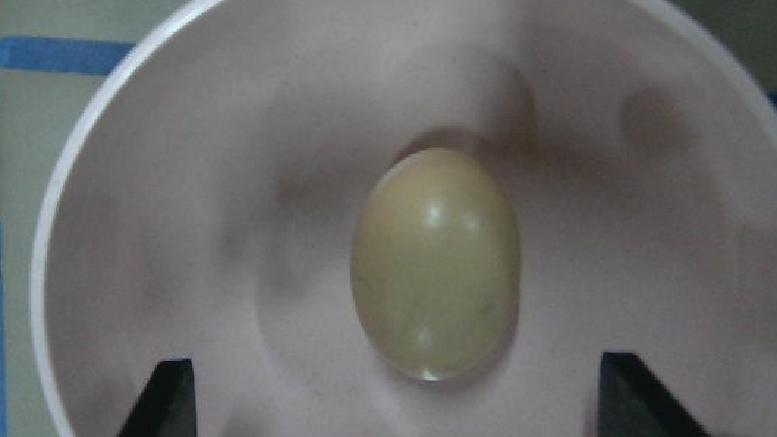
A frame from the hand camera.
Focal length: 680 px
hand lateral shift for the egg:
0.011 m to the right.
